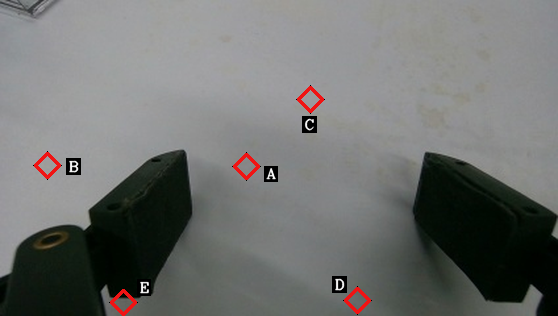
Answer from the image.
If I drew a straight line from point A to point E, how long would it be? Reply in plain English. As the crow flies, point A to point E is 62 millimeters.
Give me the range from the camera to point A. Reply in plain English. From the lens, point A is about 115 millimeters away.
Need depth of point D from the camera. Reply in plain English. The distance from the camera to point D is 94 millimeters.
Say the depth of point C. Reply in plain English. Measured from the camera, point C is 130 millimeters away.
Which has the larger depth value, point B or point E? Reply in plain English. Between point B and point E, the one lying at greater depth is point B.
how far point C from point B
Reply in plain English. The distance separating point C and point B is roughly 112 millimeters.
